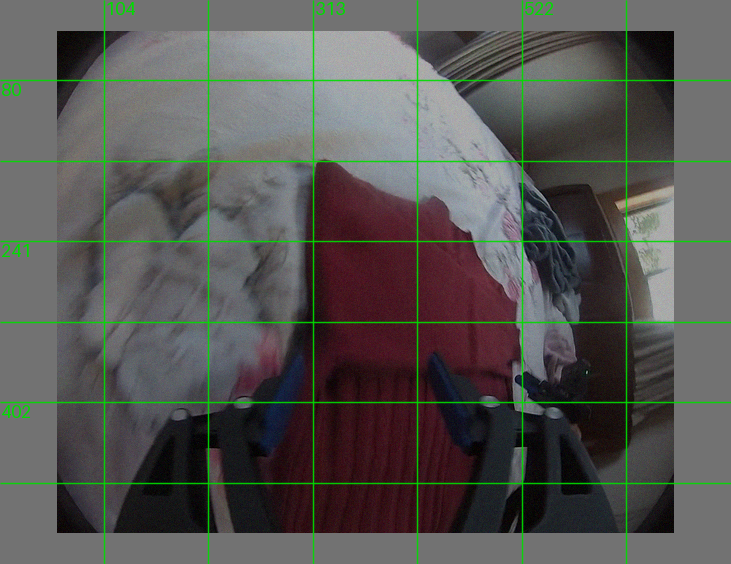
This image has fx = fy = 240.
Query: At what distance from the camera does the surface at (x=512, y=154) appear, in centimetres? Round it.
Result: 133 centimetres
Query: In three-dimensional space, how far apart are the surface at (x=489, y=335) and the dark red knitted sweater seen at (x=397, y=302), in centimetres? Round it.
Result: 22 centimetres
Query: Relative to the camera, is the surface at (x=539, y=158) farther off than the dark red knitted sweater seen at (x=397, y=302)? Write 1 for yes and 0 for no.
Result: 1
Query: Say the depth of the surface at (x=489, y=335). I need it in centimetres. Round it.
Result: 34 centimetres
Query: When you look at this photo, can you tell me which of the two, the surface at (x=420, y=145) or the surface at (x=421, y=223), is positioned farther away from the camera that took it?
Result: the surface at (x=420, y=145)
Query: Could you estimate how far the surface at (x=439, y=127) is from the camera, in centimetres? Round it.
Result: 51 centimetres
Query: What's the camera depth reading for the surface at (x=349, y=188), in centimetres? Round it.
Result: 21 centimetres
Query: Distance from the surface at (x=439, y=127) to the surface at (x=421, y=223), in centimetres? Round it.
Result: 45 centimetres
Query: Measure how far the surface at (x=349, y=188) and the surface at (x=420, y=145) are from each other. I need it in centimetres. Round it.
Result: 29 centimetres
